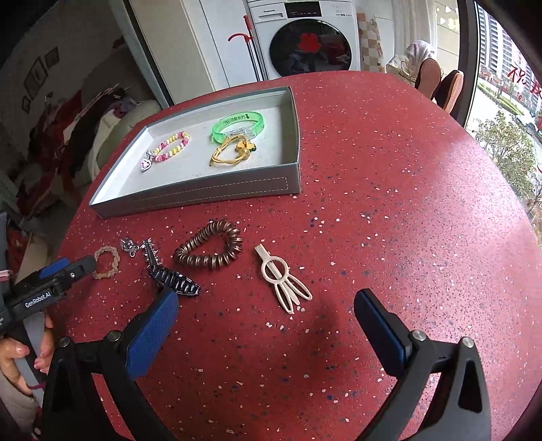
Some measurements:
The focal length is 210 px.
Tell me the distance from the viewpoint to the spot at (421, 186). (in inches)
6.5 inches

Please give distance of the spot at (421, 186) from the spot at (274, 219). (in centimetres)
15.7 centimetres

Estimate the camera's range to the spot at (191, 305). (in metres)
0.153 metres

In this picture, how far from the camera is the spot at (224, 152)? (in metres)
0.249 metres

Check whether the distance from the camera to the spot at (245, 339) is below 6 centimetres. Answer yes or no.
no

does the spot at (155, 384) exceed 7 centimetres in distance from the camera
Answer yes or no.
yes

